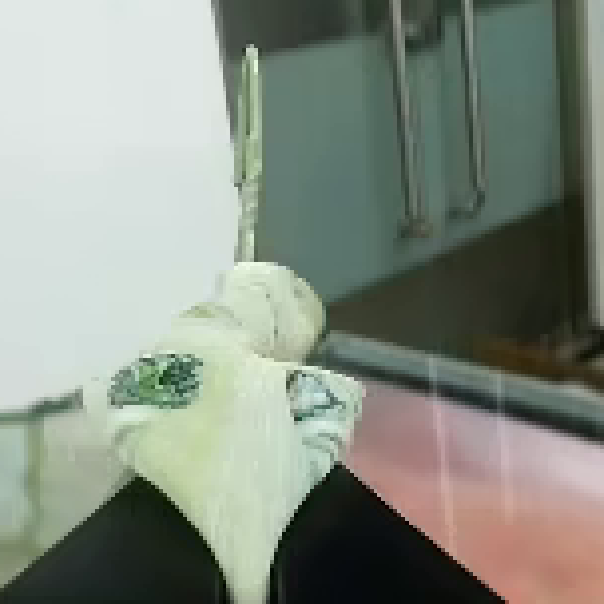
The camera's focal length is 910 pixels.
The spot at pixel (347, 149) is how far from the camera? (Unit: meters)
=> 2.106
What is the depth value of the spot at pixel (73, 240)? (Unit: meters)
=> 1.299
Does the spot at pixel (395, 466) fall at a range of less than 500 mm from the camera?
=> No.
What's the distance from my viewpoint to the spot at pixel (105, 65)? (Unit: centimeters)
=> 129.4
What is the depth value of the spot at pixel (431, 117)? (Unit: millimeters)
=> 2303
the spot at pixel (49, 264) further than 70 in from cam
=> No.
